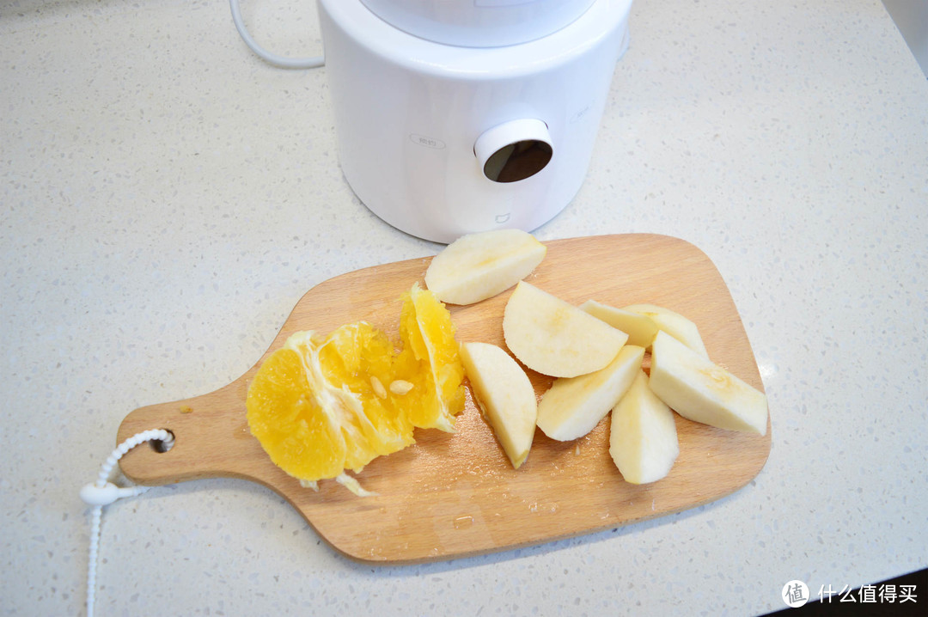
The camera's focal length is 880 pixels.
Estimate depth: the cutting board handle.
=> 457 millimetres or so.
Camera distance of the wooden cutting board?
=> Somewhere near 461 millimetres.
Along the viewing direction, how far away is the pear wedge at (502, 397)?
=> Approximately 453 millimetres.
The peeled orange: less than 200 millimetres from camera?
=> no
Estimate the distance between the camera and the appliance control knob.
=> Its depth is about 441 millimetres.
